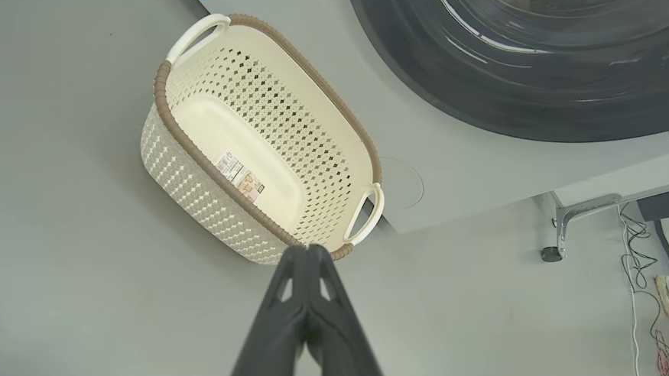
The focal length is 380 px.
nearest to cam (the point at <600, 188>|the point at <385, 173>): The point at <385, 173>
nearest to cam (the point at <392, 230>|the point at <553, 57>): The point at <553, 57>
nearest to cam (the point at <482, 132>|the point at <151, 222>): The point at <151, 222>
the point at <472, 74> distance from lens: 17 in
